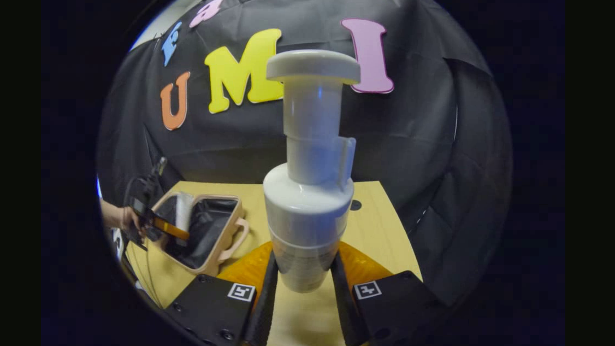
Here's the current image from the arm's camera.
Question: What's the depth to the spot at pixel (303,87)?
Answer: approximately 2.4 inches

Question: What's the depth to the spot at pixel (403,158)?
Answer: approximately 26.9 inches

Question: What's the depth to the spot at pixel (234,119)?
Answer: approximately 25.9 inches

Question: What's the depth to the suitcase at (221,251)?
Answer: approximately 16.2 inches

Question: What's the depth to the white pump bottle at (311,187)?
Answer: approximately 3.2 inches

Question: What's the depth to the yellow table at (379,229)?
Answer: approximately 18.9 inches

